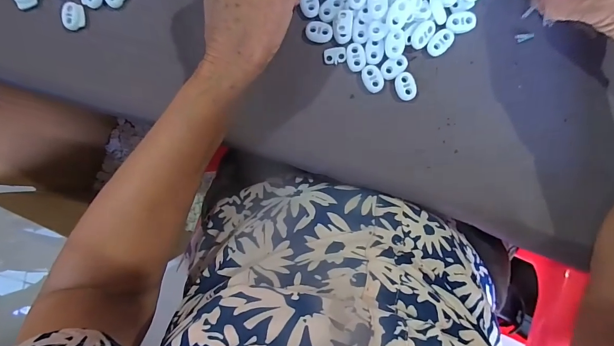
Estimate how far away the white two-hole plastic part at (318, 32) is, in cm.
26.2
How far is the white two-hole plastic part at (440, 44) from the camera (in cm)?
25.5
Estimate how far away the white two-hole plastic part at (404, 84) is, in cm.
26.0
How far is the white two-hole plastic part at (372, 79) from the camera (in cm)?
26.1
